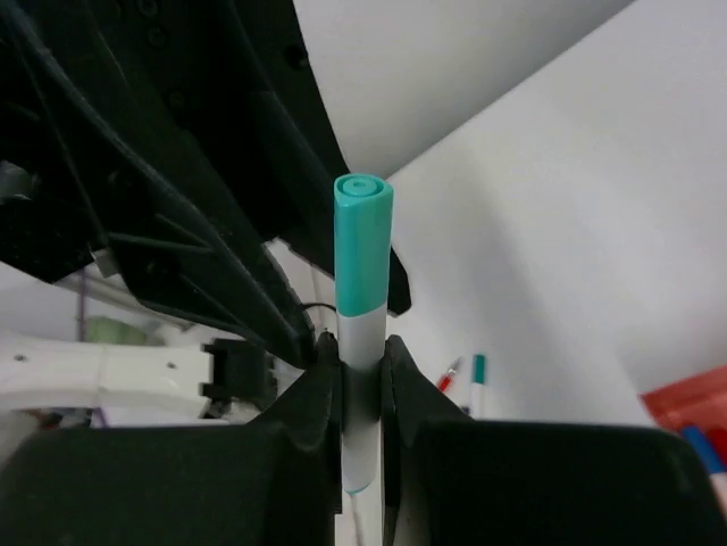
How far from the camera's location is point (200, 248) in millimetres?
117

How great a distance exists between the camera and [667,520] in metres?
0.030

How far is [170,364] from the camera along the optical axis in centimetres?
43.8

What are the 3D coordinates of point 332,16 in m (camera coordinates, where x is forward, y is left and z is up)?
(0.551, 0.049, 0.325)

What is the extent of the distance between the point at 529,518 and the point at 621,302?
436mm

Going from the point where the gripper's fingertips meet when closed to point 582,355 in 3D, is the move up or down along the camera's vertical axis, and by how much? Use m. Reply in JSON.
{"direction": "down", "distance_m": 0.049}

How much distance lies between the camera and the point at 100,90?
107 mm

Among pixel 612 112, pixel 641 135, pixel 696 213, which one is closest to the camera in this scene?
pixel 696 213

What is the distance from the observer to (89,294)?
2.365 feet

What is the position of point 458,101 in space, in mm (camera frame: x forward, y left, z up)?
(677, -132, 268)

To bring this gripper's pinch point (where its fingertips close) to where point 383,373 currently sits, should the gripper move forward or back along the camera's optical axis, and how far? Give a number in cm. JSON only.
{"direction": "back", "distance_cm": 3.7}

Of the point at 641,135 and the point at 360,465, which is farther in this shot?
the point at 641,135

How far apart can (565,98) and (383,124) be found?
0.867ft

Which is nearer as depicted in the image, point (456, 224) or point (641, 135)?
point (641, 135)

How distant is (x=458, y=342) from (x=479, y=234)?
132 mm

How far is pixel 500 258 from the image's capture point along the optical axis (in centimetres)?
50.1

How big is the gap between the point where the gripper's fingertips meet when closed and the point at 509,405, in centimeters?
33.0

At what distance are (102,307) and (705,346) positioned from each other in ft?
2.874

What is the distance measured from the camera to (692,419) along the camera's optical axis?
289 mm

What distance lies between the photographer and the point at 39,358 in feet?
1.270

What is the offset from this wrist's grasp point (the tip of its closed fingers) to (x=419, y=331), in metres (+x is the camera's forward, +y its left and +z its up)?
(0.377, -0.059, -0.041)

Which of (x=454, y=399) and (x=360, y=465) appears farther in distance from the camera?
(x=454, y=399)

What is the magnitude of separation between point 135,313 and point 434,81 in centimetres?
66.2

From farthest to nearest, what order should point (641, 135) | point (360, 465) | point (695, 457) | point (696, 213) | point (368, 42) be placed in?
point (368, 42)
point (641, 135)
point (696, 213)
point (360, 465)
point (695, 457)

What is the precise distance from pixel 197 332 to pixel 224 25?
699 mm

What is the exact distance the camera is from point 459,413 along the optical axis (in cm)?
8.6

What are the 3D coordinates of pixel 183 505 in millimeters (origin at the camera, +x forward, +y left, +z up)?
(31, 13, -16)
